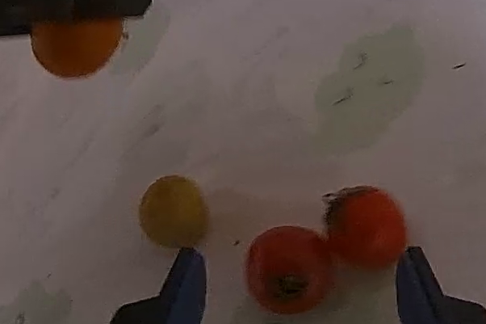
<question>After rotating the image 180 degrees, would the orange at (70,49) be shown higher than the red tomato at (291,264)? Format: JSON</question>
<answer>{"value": "no"}</answer>
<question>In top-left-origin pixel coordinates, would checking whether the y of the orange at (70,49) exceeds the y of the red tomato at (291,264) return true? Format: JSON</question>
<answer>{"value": "no"}</answer>
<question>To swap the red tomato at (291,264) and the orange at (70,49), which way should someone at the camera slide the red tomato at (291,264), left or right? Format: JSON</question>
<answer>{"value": "left"}</answer>
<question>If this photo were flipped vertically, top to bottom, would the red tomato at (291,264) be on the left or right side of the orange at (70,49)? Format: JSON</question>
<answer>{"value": "right"}</answer>
